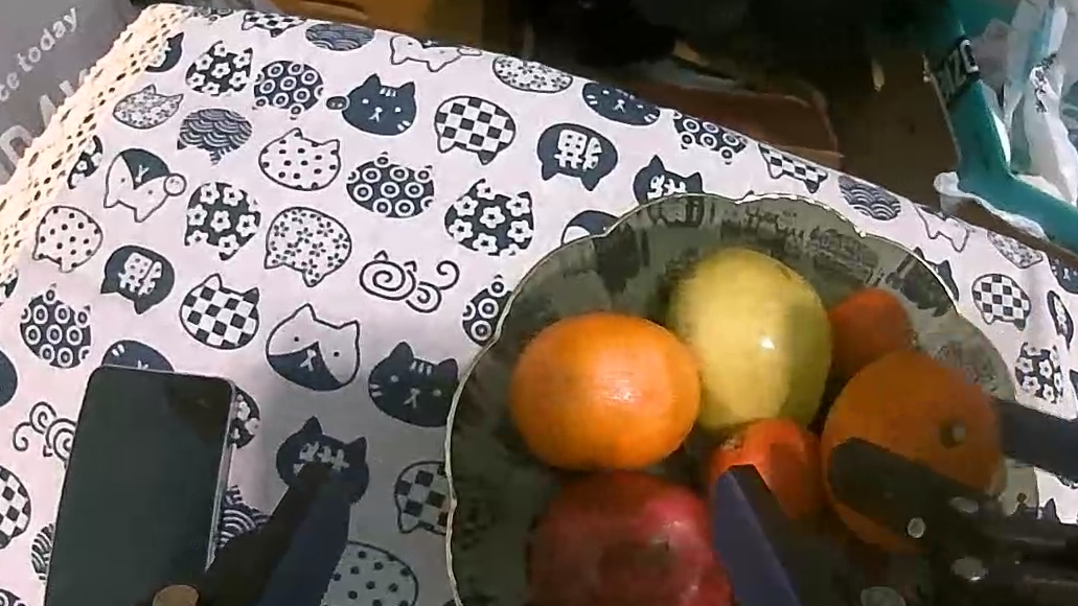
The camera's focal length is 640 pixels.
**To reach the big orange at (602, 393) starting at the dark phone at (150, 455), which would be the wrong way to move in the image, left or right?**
Left.

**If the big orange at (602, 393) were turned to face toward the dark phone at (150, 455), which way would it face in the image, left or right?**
Left.

